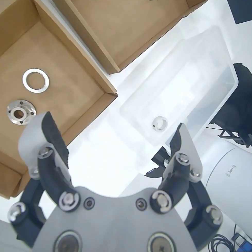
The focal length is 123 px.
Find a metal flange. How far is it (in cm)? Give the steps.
Pixel: (21, 108)
Opposite edges: (11, 121), (29, 102)
Size in the image = √((29 - 11)² + (121 - 102)²) = 26 px
True size ≈ 5.6 cm
Distance from the camera = focal length × true size / size in the image = 123 × 5.6 / 26 = 26.5 cm
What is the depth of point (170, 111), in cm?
40.3
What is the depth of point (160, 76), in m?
0.36
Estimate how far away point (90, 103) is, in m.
0.31
